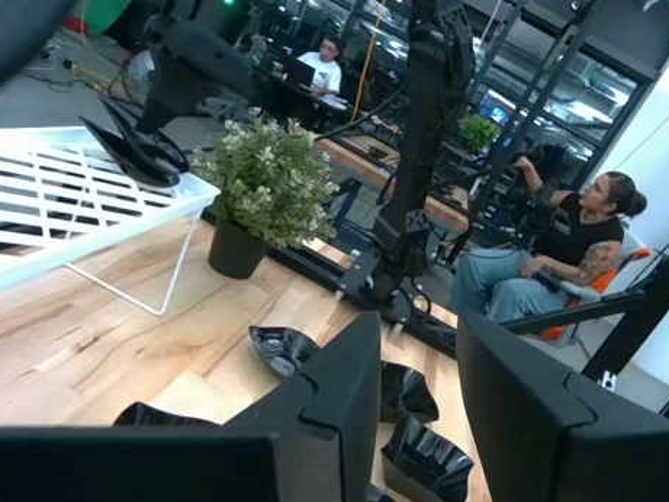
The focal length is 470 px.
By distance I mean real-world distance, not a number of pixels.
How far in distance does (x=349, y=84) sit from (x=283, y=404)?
4.191m

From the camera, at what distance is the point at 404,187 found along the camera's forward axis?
0.682 metres

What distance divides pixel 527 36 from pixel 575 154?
1.178 m

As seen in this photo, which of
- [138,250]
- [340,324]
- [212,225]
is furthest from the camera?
[212,225]

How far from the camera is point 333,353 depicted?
0.269ft

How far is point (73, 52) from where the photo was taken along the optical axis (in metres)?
4.413

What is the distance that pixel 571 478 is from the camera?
5.4 centimetres

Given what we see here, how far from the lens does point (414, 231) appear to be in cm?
71.5

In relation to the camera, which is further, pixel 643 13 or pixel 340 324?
pixel 643 13

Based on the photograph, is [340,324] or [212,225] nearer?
[340,324]

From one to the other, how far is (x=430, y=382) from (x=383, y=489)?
0.789 ft

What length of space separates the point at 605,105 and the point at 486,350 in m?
4.625

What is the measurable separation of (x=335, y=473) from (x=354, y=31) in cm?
430.9

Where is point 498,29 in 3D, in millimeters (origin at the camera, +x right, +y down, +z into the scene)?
(1532, -2068, 4253)

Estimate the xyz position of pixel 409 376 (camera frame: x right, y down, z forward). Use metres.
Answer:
(0.096, 0.158, 0.585)

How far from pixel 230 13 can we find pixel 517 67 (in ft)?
14.298

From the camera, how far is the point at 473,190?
2516mm

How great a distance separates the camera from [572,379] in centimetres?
6.8

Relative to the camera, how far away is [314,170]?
2.057 ft

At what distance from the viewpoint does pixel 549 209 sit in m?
2.205

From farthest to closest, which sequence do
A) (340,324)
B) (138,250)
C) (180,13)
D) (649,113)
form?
1. (649,113)
2. (340,324)
3. (138,250)
4. (180,13)

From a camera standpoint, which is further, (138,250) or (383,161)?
(383,161)

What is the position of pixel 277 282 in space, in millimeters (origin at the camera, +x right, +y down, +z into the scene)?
(-84, 47, 727)
